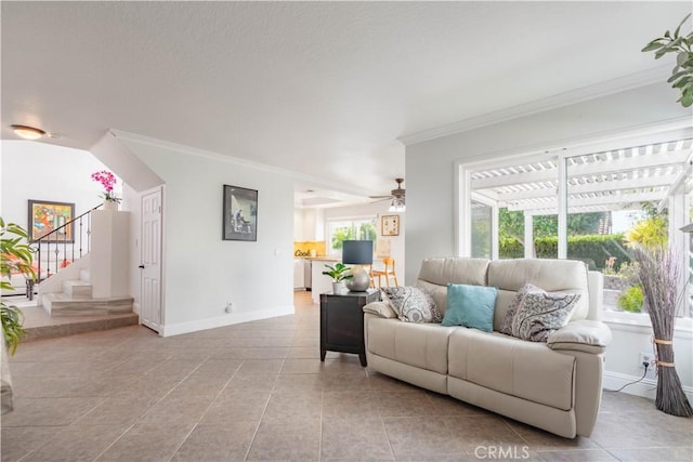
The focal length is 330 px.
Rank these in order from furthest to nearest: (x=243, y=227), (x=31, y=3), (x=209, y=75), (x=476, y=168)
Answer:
(x=243, y=227) → (x=476, y=168) → (x=209, y=75) → (x=31, y=3)

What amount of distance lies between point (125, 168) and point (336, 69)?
11.2 feet

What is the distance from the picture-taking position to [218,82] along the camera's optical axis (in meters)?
2.70

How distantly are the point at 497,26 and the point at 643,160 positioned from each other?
6.02ft

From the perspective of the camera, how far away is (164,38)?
6.94 feet

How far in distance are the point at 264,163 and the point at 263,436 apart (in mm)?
4034

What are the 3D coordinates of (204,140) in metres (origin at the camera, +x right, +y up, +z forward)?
(-1.77, 1.13, 4.10)

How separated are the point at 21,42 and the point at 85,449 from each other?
101 inches

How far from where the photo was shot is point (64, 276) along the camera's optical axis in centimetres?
570

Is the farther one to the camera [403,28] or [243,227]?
[243,227]

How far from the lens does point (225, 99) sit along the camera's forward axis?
299 centimetres

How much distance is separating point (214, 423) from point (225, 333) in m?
2.30

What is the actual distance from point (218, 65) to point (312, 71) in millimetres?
690

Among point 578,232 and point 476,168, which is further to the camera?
point 476,168

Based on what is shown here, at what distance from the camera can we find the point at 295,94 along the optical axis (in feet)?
9.52

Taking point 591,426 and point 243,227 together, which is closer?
point 591,426

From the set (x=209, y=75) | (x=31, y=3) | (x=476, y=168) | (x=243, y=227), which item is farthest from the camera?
(x=243, y=227)

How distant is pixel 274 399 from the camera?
8.18 feet

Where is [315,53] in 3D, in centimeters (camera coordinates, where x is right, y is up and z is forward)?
(-21, 122, 227)

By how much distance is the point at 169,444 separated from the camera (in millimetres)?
1935

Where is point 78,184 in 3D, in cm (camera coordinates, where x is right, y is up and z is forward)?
(-671, 117, 827)

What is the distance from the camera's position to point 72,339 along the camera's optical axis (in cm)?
409

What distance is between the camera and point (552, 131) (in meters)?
3.05
